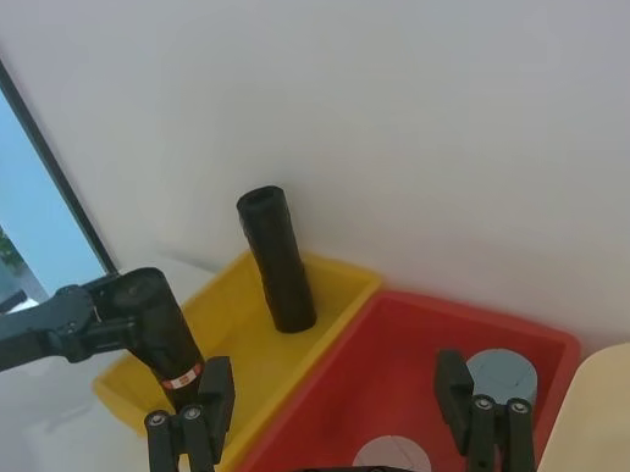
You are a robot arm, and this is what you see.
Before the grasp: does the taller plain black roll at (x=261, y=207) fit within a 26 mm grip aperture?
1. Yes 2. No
2

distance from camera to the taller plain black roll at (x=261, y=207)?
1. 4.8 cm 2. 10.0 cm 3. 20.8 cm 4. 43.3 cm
4

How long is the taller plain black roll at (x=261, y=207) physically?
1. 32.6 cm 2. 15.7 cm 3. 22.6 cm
2

